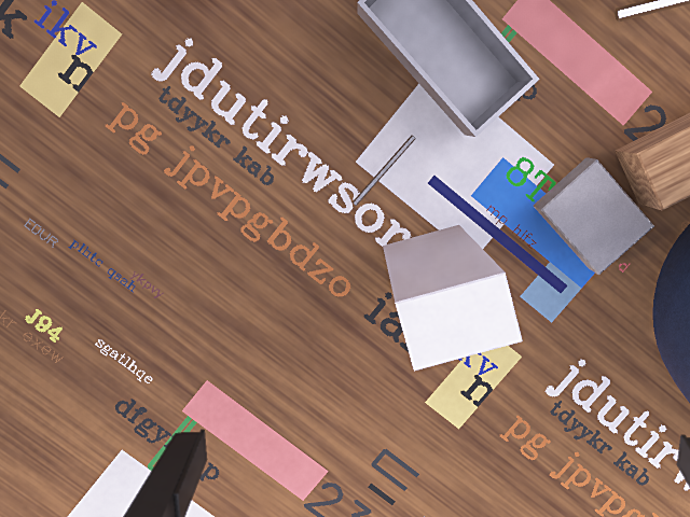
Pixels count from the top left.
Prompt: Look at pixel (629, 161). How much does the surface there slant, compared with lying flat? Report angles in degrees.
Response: 90

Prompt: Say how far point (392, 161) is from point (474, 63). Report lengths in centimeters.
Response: 7.2

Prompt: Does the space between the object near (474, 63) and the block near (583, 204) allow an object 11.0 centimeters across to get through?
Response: No.

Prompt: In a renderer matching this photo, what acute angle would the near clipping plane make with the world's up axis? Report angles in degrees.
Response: 80

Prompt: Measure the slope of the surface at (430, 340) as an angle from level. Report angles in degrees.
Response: 0

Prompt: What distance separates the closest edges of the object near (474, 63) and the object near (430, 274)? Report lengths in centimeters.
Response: 5.2

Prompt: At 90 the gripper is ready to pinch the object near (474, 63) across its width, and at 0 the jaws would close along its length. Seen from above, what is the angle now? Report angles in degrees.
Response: 47

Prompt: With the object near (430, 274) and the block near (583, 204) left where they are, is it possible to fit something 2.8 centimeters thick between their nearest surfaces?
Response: Yes.

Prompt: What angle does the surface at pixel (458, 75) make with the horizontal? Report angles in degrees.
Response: 0

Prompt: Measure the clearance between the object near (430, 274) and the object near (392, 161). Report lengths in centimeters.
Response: 2.8

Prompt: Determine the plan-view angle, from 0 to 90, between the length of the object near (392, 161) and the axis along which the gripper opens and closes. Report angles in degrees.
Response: 49

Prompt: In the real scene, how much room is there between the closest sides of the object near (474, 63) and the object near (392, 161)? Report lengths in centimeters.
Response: 2.2

